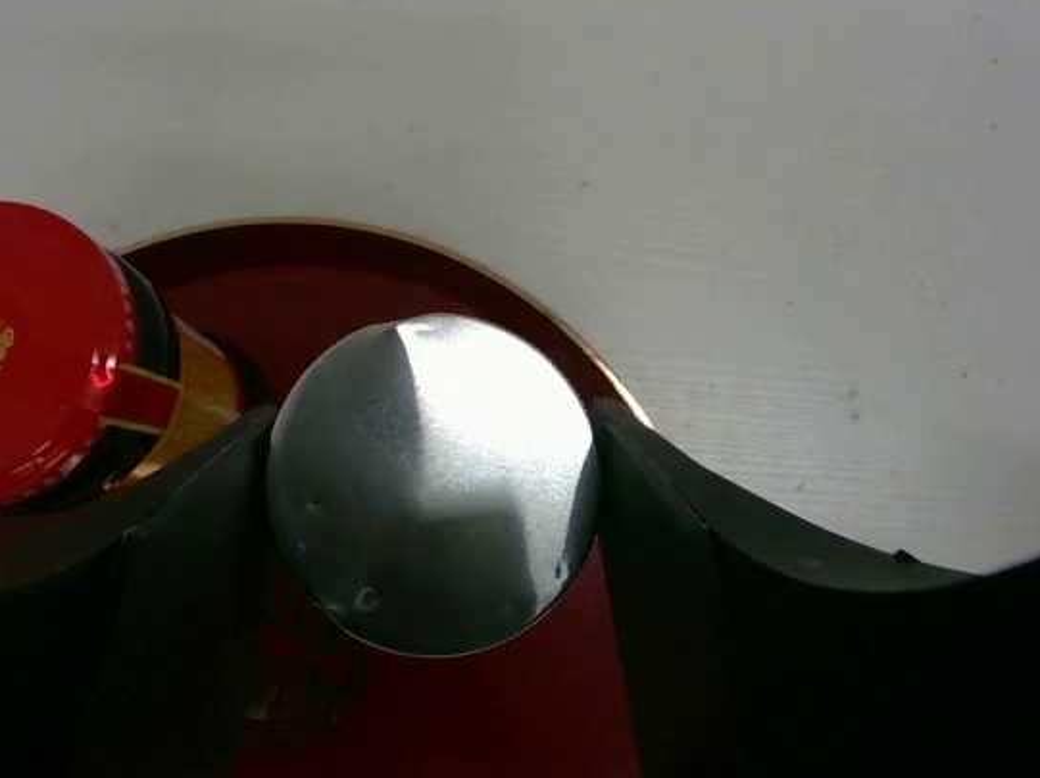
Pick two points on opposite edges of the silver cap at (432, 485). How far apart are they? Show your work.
True size: about 5.2 cm
Endpoints: (432, 316), (432, 656)
Apparent size = 656 - 316 = 340 px
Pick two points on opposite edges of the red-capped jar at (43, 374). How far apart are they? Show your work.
True size: about 6.3 cm
Endpoints: (43, 210), (43, 508)
Apparent size = 508 - 210 = 298 px
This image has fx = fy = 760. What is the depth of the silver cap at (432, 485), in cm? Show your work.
Depth = focal length * true size / apparent size = 760 * 5.2 / 340 = 11.6 cm
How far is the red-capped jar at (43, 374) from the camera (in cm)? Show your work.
Depth = focal length * true size / apparent size = 760 * 6.3 / 298 = 16.1 cm
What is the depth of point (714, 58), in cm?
32.7
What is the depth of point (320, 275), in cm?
29.7
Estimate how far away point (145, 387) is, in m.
0.164
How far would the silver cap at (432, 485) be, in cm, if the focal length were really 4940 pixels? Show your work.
Depth = focal length * true size / apparent size = 4940 * 5.2 / 340 = 75.6 cm
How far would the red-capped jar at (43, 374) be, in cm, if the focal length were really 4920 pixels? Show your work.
Depth = focal length * true size / apparent size = 4920 * 6.3 / 298 = 104.0 cm
